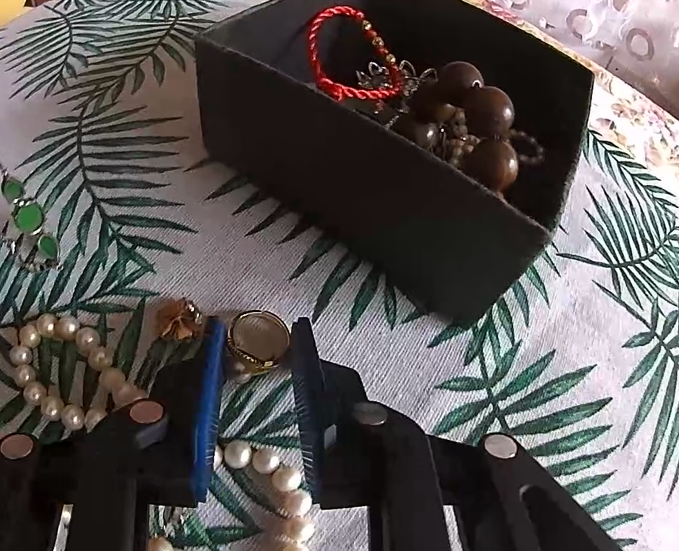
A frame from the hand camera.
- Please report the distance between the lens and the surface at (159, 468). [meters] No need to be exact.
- ~0.07 meters
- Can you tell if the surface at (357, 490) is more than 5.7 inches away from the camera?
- no
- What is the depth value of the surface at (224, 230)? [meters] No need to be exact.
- ~0.15 meters
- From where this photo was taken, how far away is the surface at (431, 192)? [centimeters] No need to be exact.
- ~11 centimeters
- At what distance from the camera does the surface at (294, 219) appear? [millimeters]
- ~158 millimeters
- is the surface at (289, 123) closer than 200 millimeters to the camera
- yes
